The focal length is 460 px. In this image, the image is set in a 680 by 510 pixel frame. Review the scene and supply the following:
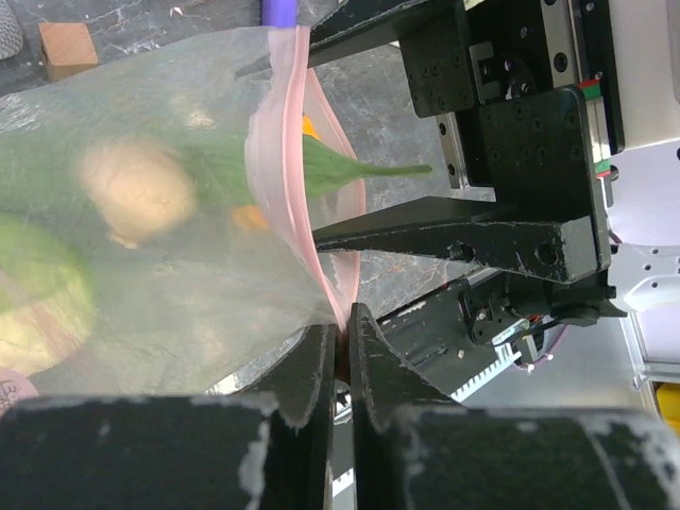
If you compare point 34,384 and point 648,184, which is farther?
point 648,184

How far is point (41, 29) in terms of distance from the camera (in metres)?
0.319

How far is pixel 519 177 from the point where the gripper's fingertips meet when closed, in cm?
8.2

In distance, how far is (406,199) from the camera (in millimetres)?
526

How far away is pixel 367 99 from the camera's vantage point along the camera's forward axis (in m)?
0.511

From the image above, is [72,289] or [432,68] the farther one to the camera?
[72,289]

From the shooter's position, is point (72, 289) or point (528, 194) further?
point (72, 289)

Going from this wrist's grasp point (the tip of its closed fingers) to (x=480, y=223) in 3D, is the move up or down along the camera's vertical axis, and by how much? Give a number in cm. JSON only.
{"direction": "up", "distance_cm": 3.0}

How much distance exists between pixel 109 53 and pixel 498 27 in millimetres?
326

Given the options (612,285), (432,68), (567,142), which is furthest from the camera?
(612,285)

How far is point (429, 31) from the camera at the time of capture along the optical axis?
0.597 ft

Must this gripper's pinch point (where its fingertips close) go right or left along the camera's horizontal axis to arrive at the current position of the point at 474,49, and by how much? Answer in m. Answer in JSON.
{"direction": "right", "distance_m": 0.048}

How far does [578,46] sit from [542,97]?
0.67 inches

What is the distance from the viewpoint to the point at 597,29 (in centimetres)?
13.4

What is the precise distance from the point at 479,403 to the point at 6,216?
50.4 centimetres

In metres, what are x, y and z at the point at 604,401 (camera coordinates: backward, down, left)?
(-0.703, 0.228, -0.413)

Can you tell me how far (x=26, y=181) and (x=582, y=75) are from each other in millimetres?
256

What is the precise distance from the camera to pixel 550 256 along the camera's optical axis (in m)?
0.148

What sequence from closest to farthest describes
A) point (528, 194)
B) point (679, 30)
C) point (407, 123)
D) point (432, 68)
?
point (679, 30)
point (528, 194)
point (432, 68)
point (407, 123)

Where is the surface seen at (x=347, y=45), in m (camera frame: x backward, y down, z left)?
(-0.169, -0.077, -0.003)

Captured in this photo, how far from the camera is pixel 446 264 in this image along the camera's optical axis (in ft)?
1.799

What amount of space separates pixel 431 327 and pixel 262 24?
35.9 centimetres

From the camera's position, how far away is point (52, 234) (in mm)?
239

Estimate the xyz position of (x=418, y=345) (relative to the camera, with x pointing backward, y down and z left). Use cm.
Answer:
(-50.7, 10.1, -8.7)

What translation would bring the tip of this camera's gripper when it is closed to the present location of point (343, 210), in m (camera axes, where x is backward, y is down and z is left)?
(-0.076, -0.041, -0.001)

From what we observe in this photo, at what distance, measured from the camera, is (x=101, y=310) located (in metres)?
0.234

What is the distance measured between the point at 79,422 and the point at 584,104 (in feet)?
0.485
